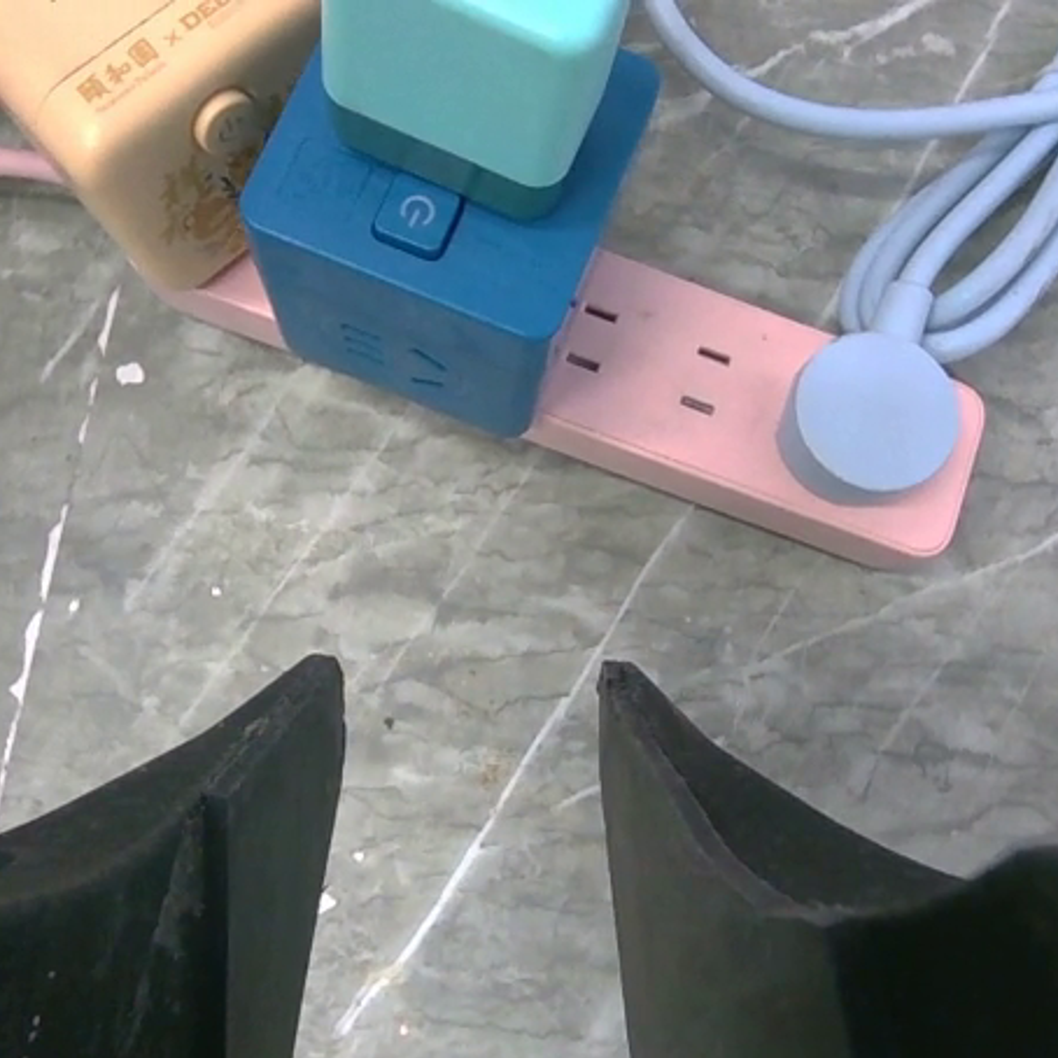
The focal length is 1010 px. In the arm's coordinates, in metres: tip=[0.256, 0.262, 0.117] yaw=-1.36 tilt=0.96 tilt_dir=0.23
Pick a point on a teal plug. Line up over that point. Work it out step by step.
Teal plug: pixel (462, 80)
Spot straight below the gripper: (497, 667)
Gap right in the image: about 0.000 m
Gap up in the image: about 0.085 m
Image right, in the arm's axes = (cos(yaw), sin(yaw)) = (cos(-1.36), sin(-1.36)) = (0.209, -0.978)
Image up, in the arm's axes = (-sin(yaw), cos(yaw)) = (0.978, 0.209)
Move = gap right * image right + gap up * image up = 0.000 * (0.209, -0.978) + 0.085 * (0.978, 0.209) = (0.083, 0.018) m
Goal = tip + move = (0.256, 0.262) + (0.083, 0.018) = (0.339, 0.280) m
Distance to move = sqrt(0.083^2 + 0.018^2) = 0.085 m
Lined up to begin with (within 0.02 m)? 0.085 >= 0.02, so no
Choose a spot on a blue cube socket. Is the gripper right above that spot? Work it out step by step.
Blue cube socket: pixel (422, 285)
Spot straight below the gripper: (497, 667)
Gap right in the image: about -0.009 m
Gap up in the image: about 0.066 m
Image right, in the arm's axes = (cos(yaw), sin(yaw)) = (cos(-1.36), sin(-1.36)) = (0.209, -0.978)
Image up, in the arm's axes = (-sin(yaw), cos(yaw)) = (0.978, 0.209)
Move = gap right * image right + gap up * image up = -0.009 * (0.209, -0.978) + 0.066 * (0.978, 0.209) = (0.063, 0.023) m
Goal = tip + move = (0.256, 0.262) + (0.063, 0.023) = (0.319, 0.285) m
Distance to move = sqrt(0.063^2 + 0.023^2) = 0.067 m
Lined up (within 0.02 m)? 0.067 >= 0.02, so no
